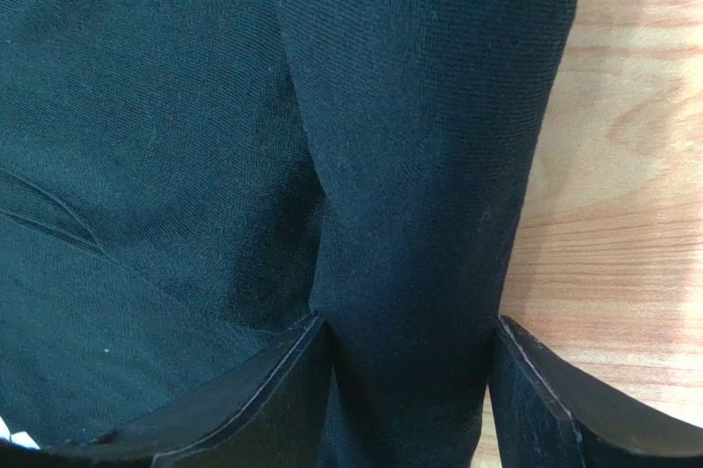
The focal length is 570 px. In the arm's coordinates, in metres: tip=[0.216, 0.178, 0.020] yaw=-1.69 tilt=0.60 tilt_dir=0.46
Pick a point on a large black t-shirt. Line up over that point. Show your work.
Large black t-shirt: pixel (194, 136)
Where the gripper would land: (411, 324)
Offset right in the picture ≈ -0.059 m
Offset up in the picture ≈ 0.047 m
Picture right, in the arm's axes = (cos(yaw), sin(yaw)) = (cos(-1.69), sin(-1.69)) = (-0.119, -0.993)
Picture up, in the arm's axes = (-sin(yaw), cos(yaw)) = (0.993, -0.119)
Move = offset right × picture right + offset up × picture up = -0.059 × (-0.119, -0.993) + 0.047 × (0.993, -0.119) = (0.054, 0.053) m
Goal = tip + move = (0.216, 0.178) + (0.054, 0.053) = (0.270, 0.231) m
Length of the move = √(0.054² + 0.053²) = 0.076 m
Lined up before moving (within 0.02 m)? 0.076 ≥ 0.02, so no
